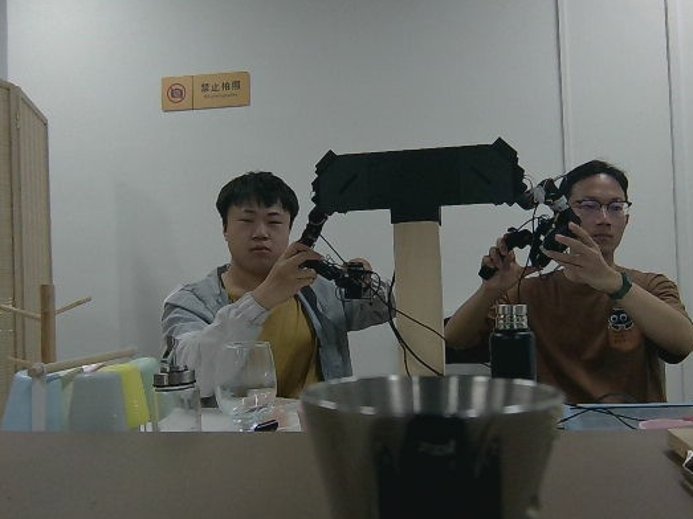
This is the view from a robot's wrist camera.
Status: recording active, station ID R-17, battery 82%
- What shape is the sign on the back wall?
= A wide rectangle
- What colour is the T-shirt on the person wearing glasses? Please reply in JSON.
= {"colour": "brown"}
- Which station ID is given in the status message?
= R-17
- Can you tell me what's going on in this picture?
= Two people sit behind a table holding black wired devices on either side of a black bar on a wooden post, with a metal cup in the foreground.
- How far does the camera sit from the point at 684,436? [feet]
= 1.7
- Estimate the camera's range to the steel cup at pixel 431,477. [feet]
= 0.7
